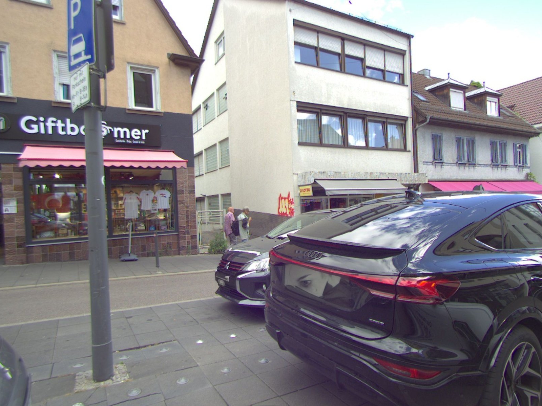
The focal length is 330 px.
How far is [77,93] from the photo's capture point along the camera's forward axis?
2695 millimetres

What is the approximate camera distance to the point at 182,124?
11883 millimetres

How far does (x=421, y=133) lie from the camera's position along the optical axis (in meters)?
18.8

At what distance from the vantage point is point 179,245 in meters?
11.7

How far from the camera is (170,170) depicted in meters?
11.6

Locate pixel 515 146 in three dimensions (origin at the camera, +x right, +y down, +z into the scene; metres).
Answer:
(17.88, -3.99, 24.39)

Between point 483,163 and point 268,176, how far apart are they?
15.1 meters

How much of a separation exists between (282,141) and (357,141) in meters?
4.46

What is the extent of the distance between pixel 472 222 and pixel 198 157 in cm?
2584

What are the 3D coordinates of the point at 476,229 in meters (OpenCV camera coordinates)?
(1.39, 0.17, 2.26)

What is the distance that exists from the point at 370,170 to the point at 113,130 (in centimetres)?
1163

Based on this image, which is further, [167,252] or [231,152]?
[231,152]

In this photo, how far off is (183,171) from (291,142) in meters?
4.90

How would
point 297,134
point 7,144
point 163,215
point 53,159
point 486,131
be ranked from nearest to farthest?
point 53,159 → point 7,144 → point 163,215 → point 297,134 → point 486,131

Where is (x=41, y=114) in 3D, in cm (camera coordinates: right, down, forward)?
(-668, -247, 972)

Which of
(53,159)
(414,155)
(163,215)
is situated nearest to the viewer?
(53,159)

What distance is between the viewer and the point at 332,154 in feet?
50.8

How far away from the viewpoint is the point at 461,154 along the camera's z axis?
20.7 metres

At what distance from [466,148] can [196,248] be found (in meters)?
18.0

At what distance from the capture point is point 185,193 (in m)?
11.9

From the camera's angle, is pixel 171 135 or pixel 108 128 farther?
pixel 171 135

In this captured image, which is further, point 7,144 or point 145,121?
point 145,121

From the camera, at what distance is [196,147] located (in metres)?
26.7
